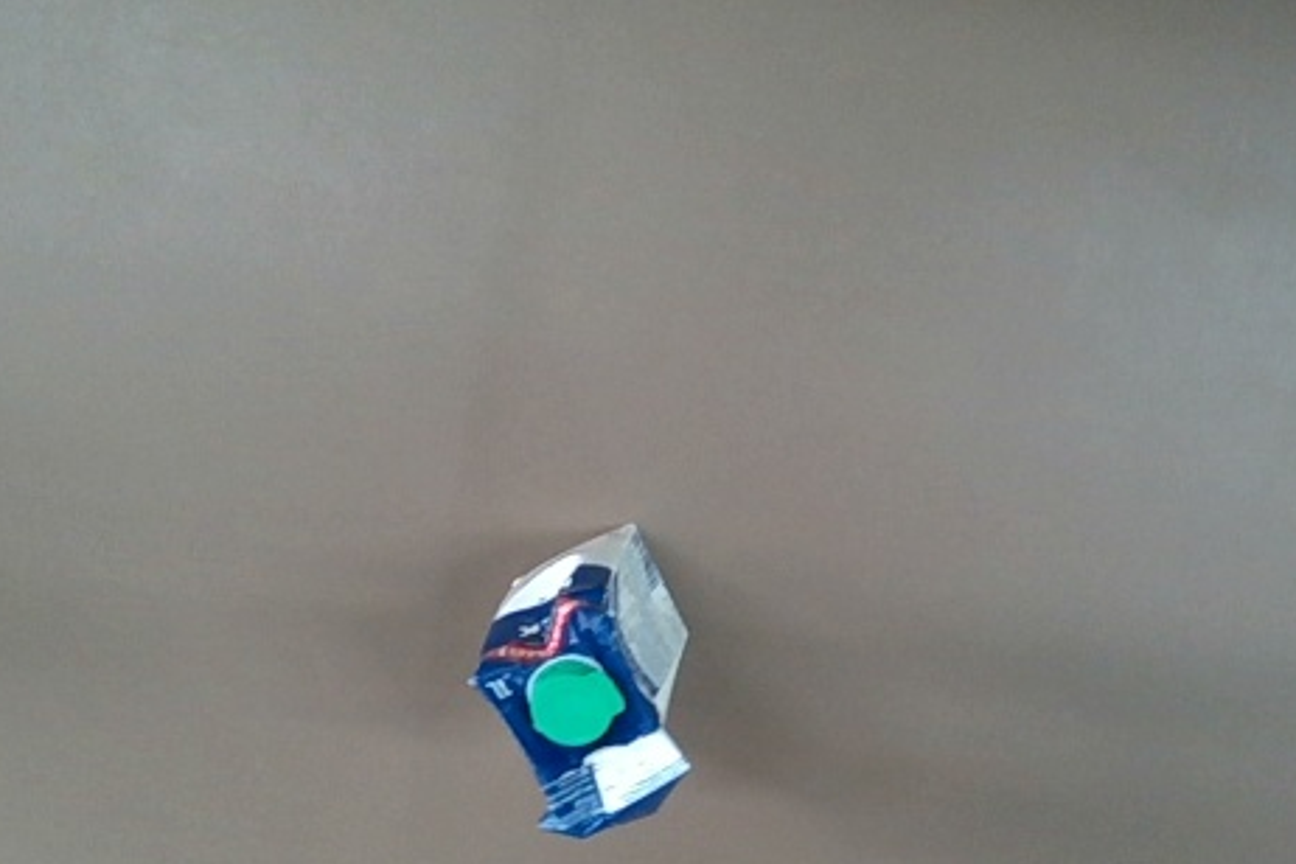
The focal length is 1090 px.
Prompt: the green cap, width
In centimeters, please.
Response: 3.4 centimeters

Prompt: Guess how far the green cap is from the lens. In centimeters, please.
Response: 39.6 centimeters

